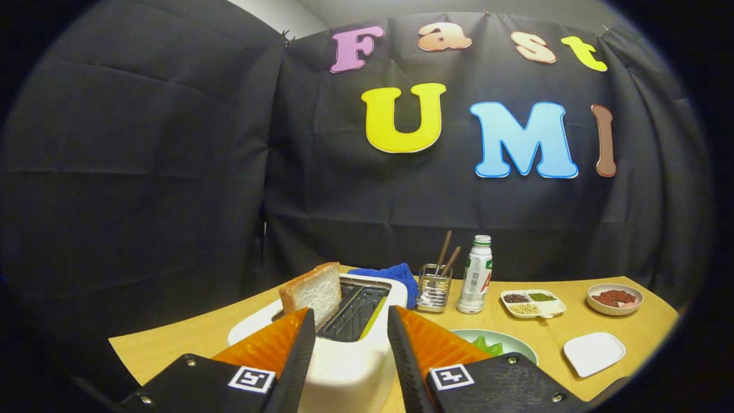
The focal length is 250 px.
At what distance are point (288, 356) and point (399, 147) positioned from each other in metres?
0.825

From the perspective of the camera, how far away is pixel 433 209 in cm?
78.4

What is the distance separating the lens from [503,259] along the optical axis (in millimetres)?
698

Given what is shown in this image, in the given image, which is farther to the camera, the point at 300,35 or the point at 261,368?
the point at 300,35

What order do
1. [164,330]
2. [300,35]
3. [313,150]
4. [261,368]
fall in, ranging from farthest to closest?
[300,35] → [313,150] → [164,330] → [261,368]

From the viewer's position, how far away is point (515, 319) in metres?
0.435

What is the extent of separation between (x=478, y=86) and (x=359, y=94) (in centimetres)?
46.5

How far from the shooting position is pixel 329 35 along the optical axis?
3.223 ft

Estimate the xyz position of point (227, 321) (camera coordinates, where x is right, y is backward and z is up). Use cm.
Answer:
(-28.7, -40.1, -27.4)

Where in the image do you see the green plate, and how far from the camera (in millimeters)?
(512,344), 292 millimeters

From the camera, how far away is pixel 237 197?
35.11 inches

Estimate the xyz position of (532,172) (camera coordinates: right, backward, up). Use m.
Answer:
(0.534, -0.661, 0.126)

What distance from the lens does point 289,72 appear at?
1.018 m

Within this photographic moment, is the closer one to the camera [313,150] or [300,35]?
[313,150]

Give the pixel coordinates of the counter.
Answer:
[542,342]

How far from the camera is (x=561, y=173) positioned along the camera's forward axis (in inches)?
24.10

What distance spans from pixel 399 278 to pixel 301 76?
42.58 inches

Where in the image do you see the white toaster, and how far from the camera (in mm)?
(347, 368), 118 mm

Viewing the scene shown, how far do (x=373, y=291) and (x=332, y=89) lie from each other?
97.6cm

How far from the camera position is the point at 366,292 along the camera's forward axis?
0.886 ft
